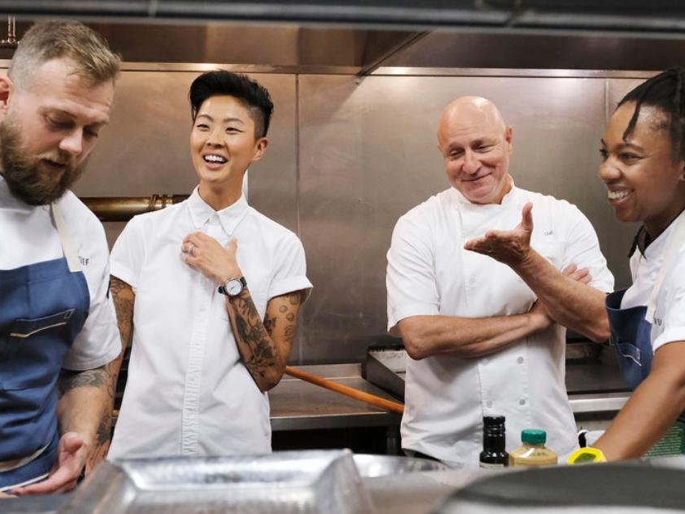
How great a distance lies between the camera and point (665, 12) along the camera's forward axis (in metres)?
0.82

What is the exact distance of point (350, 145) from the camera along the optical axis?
3.49 meters

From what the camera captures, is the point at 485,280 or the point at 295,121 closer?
the point at 485,280

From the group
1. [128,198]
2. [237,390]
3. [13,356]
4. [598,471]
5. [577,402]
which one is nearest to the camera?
[598,471]

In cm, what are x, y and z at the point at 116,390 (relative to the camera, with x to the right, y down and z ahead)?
(-75, 44, 265)

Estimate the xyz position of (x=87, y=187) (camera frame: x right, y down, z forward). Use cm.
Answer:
(-103, -28, 322)

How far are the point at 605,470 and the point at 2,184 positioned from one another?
1184 millimetres

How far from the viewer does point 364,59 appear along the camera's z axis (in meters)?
3.33

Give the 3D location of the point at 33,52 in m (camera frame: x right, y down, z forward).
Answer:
(-0.55, -0.37, 1.42)

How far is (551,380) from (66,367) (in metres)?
1.31

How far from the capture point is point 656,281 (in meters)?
1.56

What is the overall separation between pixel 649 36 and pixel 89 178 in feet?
8.86

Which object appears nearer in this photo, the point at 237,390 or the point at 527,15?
the point at 527,15

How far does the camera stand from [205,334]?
2.14 meters

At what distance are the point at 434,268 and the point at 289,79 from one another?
1.38 m

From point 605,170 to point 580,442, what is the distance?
0.55 meters

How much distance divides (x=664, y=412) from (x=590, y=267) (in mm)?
1033

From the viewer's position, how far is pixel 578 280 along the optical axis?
228 centimetres

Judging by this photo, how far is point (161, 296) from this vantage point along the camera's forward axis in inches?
85.2

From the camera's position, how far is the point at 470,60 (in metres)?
3.46

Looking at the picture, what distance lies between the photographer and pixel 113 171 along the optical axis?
325cm

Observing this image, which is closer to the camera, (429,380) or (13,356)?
(13,356)

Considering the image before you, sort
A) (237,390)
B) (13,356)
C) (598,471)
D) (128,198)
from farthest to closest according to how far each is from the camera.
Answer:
1. (128,198)
2. (237,390)
3. (13,356)
4. (598,471)
